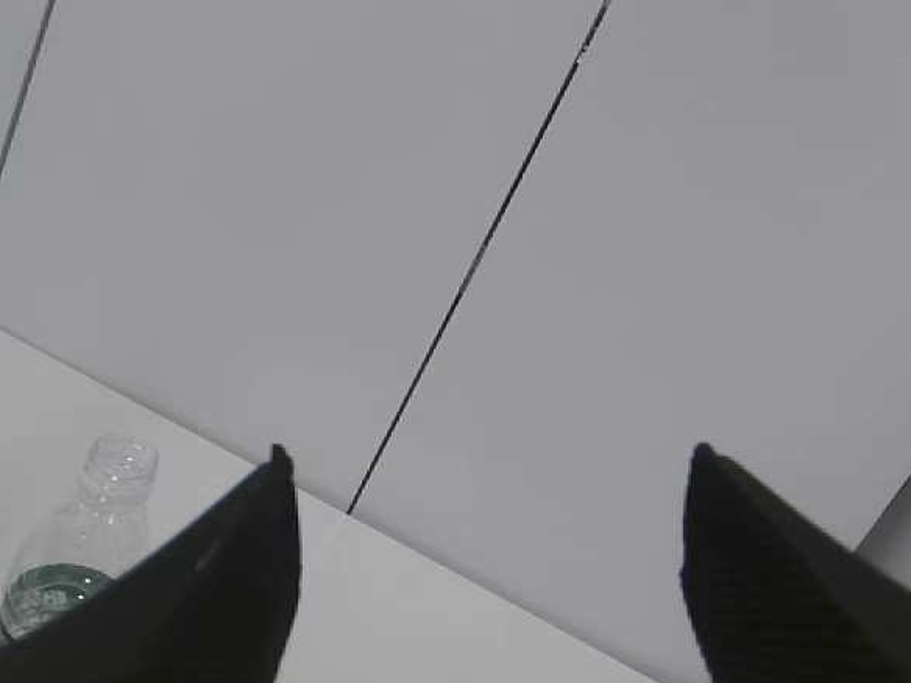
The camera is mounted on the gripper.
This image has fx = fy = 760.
**You're trying to reach the bottle @ column 75, row 543. Move left or right?**
left

**Where is the bottle @ column 75, row 543 vertically relative to where my hand is pointing, in the wrist camera image? I need it in centimeters. Digits only. Positive means down.**
+15.8

